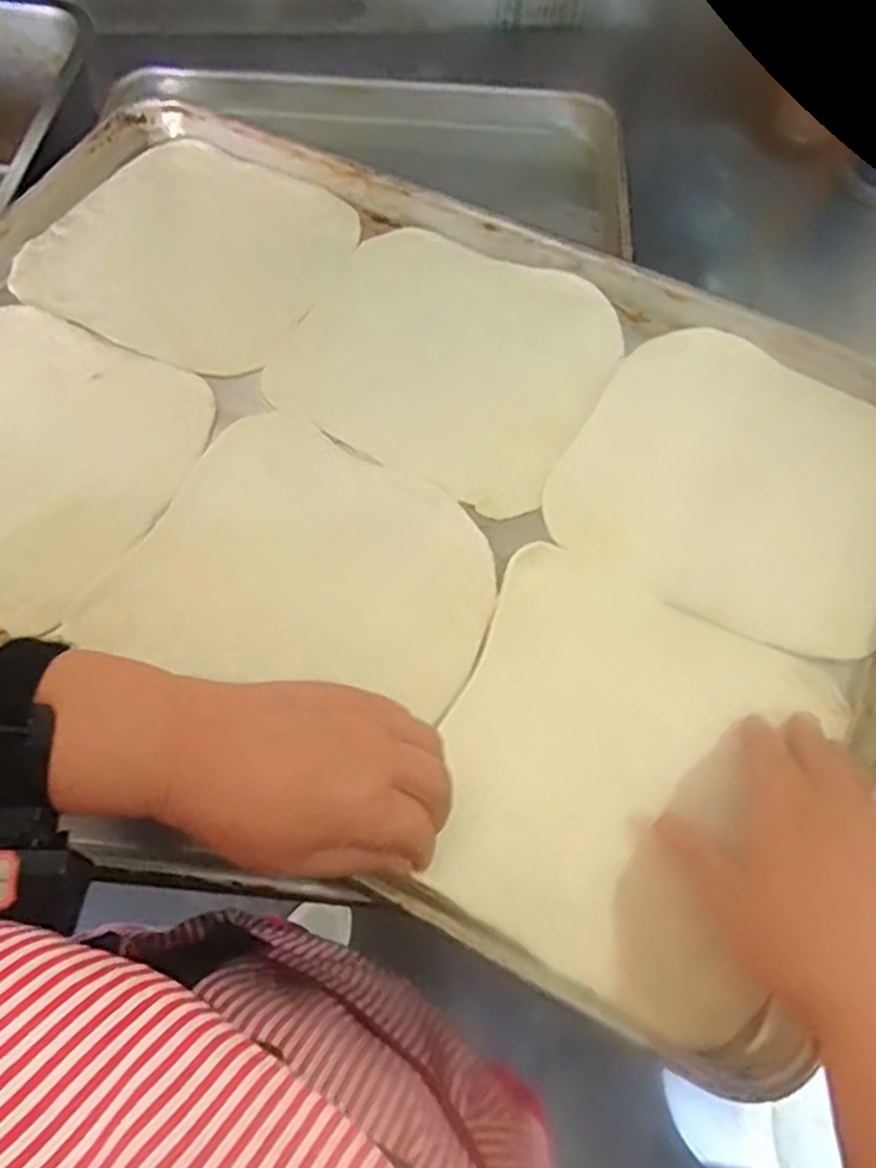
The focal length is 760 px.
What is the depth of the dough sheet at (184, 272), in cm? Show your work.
Edge pixels: (8, 288), (360, 226)
True size ≈ 24.3 cm
Size in pixels = √((360 − 8)² + (288 − 226)²) = 357 px
Distance from the camera = focal length × true size / size in pixels = 760 × 24.3 / 357 = 51.7 cm
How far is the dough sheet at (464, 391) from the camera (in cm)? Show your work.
Edge pixels: (330, 290), (582, 426)
True size ≈ 18.4 cm
Size in pixels = √((582 − 330)² + (426 − 290)²) = 286 px
Distance from the camera = focal length × true size / size in pixels = 760 × 18.4 / 286 = 48.9 cm
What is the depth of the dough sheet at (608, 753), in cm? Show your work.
Edge pixels: (705, 620), (553, 971)
True size ≈ 18.7 cm
Size in pixels = √((705 − 553)² + (971 − 620)²) = 382 px
Distance from the camera = focal length × true size / size in pixels = 760 × 18.7 / 382 = 37.2 cm
